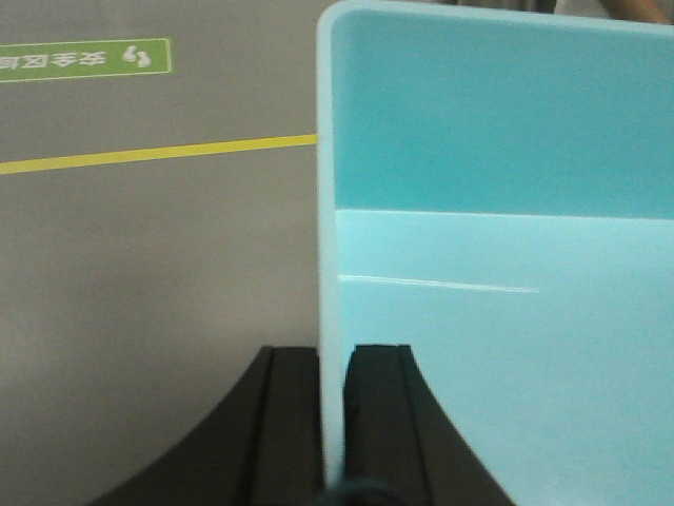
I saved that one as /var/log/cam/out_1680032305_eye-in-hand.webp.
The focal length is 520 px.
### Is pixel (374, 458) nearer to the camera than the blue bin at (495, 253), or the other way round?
Should be pixel (374, 458).

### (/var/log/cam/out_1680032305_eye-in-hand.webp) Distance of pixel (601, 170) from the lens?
Maybe 213 mm.

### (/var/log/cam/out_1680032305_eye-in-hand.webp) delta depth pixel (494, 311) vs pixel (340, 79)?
Close to 49 mm.

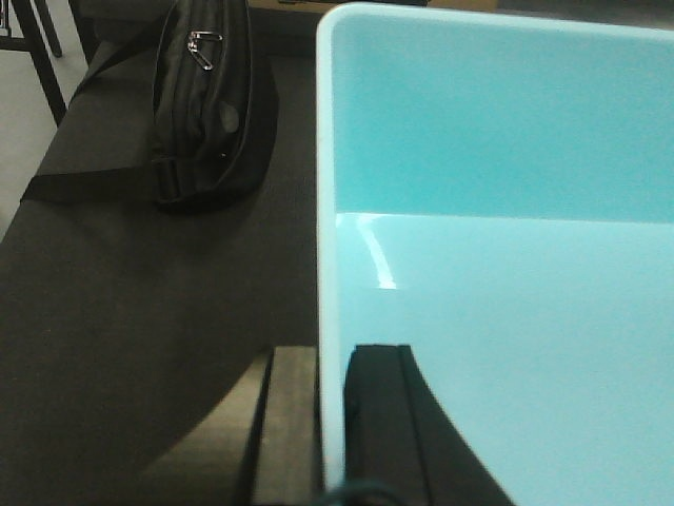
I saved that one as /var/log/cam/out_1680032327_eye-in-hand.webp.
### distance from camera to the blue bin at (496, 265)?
Close to 232 mm.

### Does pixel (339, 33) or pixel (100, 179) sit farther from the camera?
Pixel (100, 179), by depth.

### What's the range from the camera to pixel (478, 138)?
Roughly 214 mm from the viewpoint.

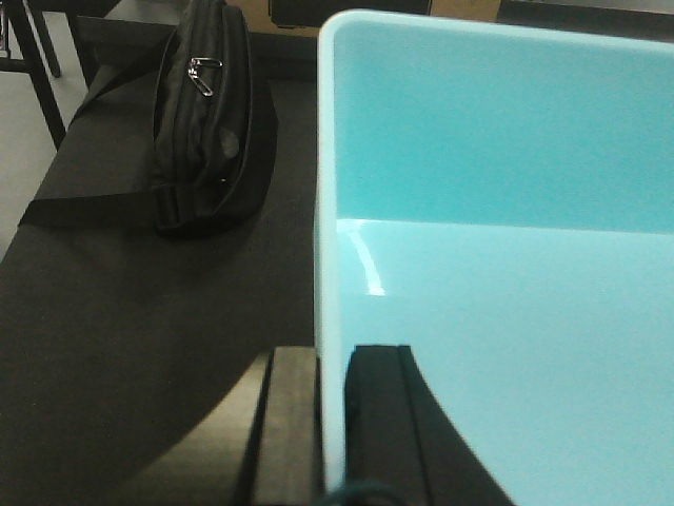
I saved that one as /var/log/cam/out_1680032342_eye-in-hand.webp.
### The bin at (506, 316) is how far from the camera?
Estimated at 233 mm.

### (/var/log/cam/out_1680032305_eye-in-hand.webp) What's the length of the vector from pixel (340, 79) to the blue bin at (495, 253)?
Straight line: 123 mm.

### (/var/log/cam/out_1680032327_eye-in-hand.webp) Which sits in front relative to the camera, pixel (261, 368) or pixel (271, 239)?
Pixel (261, 368).

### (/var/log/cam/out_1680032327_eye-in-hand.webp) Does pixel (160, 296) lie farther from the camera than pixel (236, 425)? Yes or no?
Yes.

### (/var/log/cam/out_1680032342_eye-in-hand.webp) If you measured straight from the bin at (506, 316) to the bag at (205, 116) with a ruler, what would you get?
Just about 465 mm.

